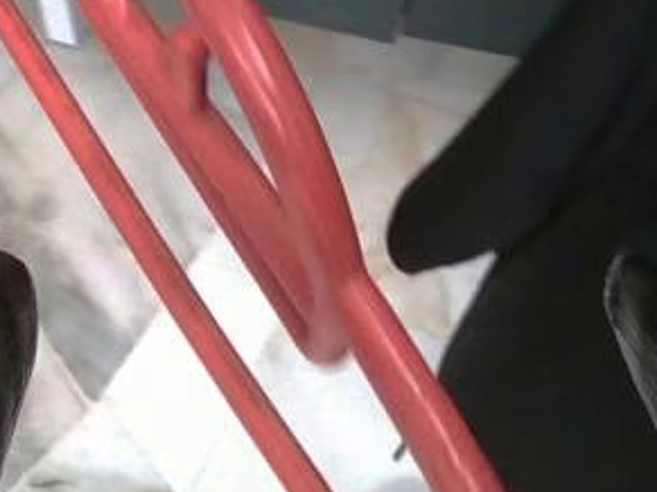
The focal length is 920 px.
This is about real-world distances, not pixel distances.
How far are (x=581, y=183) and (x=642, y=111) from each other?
0.169ft

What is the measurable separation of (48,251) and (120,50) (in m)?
0.82

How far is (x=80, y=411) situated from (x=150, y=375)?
0.07 meters

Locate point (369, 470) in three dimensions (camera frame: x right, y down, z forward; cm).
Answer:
(3.6, 20.7, 86.5)

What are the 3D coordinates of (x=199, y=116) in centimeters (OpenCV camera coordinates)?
(-2.0, -2.0, 14.1)

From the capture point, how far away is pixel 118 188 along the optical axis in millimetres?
210

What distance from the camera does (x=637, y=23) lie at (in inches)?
12.09

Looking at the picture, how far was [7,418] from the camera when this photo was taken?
0.09 meters

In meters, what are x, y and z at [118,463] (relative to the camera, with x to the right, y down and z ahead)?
(-0.193, 0.199, 0.843)

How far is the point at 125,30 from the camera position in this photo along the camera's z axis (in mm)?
146

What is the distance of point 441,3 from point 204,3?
69.3 centimetres

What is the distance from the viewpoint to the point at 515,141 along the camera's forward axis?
1.251 ft

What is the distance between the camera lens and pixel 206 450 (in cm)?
85.8

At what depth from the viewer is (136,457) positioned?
0.85 m

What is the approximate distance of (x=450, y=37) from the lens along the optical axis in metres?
0.80

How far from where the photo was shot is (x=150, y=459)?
0.85 m

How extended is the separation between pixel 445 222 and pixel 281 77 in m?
0.34
